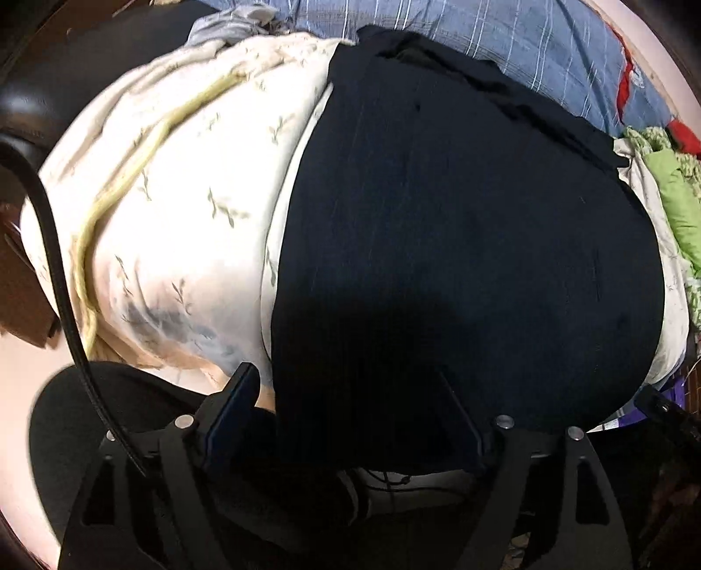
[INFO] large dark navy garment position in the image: <460, 228>
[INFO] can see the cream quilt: YES.
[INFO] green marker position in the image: Green marker not found.
